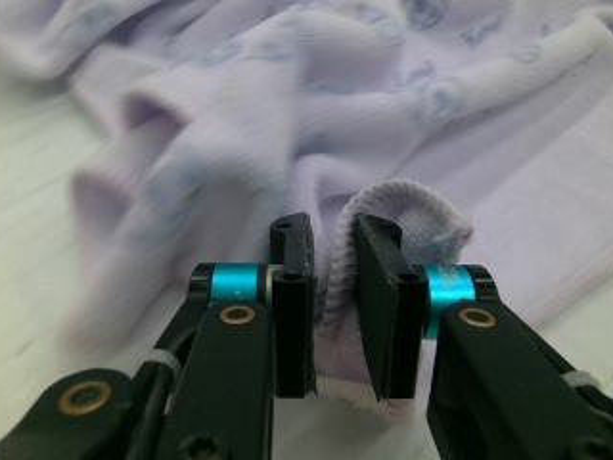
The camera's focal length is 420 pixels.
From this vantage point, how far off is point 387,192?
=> Roughly 113 millimeters.
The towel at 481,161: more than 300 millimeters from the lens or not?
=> Nope.
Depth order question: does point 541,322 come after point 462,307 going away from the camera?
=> Yep.
